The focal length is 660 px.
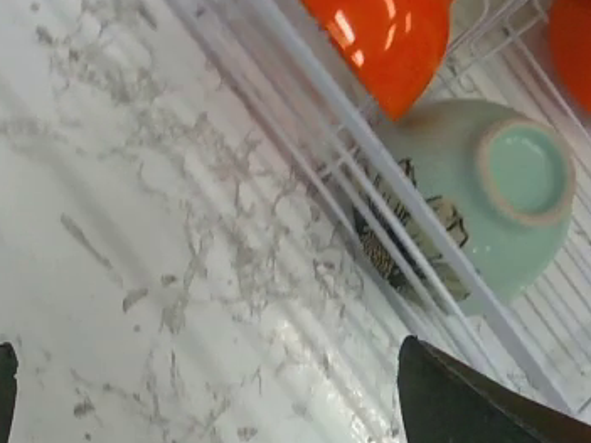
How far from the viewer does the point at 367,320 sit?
375 mm

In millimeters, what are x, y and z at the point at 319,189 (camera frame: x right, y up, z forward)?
(12, 18, 384)

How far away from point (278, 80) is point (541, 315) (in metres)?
0.210

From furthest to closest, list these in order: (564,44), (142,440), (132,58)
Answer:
(564,44) > (132,58) > (142,440)

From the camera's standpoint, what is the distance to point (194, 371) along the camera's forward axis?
33.8 centimetres

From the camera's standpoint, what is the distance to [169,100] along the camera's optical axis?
37.0cm

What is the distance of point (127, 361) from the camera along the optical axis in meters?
0.328

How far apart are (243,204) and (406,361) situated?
0.765ft

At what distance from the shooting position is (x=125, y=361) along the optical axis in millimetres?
328

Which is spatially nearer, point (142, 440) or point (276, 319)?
point (142, 440)

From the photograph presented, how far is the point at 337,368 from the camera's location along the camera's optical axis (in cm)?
36.3

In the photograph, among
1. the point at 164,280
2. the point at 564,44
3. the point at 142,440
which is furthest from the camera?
the point at 564,44

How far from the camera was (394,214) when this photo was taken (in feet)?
1.073

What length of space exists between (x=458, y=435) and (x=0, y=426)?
91mm

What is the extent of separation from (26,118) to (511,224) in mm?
249

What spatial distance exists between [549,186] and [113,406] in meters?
0.237

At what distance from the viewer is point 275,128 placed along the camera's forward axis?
1.265 feet

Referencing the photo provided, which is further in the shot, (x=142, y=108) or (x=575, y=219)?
(x=575, y=219)

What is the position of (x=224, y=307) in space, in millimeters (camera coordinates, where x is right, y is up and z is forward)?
(-38, -46, 351)

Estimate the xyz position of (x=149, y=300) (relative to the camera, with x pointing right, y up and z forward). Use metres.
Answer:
(-0.077, -0.042, 0.340)

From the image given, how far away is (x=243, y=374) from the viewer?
1.134ft

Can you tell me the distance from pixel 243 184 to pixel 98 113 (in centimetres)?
8.8

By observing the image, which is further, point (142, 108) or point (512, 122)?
point (142, 108)
